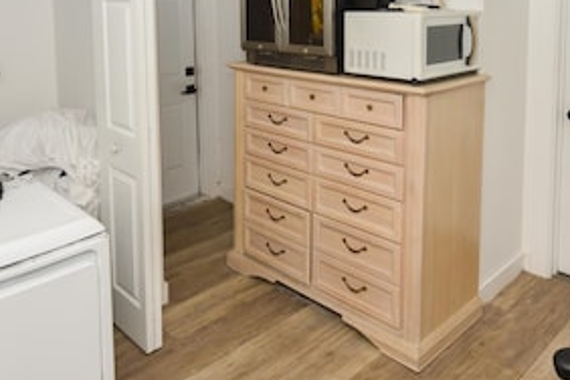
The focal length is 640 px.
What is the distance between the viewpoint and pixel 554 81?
3390 millimetres

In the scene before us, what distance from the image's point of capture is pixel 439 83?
272 cm

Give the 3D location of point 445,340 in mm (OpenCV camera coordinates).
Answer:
(723, 676, 2999)

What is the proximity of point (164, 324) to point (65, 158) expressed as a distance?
38.7 inches

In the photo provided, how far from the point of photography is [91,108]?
3.66m

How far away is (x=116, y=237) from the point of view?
3000 mm

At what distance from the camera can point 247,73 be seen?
342 centimetres

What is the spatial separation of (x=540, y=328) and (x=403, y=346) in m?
0.75

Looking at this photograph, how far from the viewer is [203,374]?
109 inches

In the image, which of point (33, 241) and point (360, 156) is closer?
point (33, 241)

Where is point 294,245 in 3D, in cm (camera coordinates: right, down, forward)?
(4, 28, 337)

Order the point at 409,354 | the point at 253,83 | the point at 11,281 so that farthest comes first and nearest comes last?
the point at 253,83
the point at 409,354
the point at 11,281

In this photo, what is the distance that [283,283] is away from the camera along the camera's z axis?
349cm

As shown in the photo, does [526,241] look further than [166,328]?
Yes

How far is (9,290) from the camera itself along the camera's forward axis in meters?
1.71

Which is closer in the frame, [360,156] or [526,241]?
[360,156]

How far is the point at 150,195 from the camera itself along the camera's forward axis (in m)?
2.74

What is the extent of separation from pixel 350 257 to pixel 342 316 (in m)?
0.30

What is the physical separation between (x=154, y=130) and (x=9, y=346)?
3.91 feet

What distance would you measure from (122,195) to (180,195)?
6.21 ft

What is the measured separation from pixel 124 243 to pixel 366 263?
3.67 feet

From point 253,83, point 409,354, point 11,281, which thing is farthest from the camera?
point 253,83

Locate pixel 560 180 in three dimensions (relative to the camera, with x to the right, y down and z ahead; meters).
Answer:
(1.49, -0.06, 3.55)
